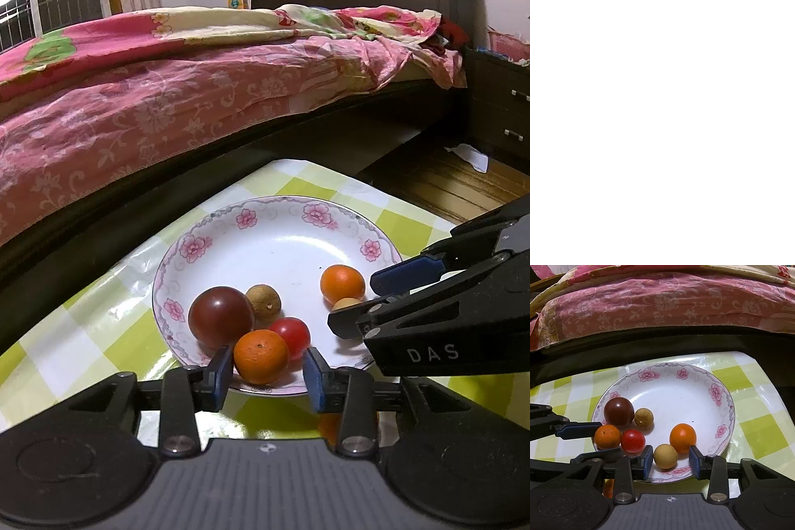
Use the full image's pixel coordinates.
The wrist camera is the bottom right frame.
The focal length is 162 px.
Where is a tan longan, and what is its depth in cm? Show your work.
Pixel: (665, 455)
Endpoints: (664, 443), (667, 469)
Span in pixels = sqrt((667 - 664)^2 + (469 - 443)^2) = 26 px
Physical span ≈ 2.6 cm
Distance = focal length * physical span / span in pixels = 162 * 2.6 / 26 = 16.2 cm
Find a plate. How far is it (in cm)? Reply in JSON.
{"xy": [723, 396], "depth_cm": 19.9}
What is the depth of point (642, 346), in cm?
28.9
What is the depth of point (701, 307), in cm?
24.7
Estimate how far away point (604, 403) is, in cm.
21.6
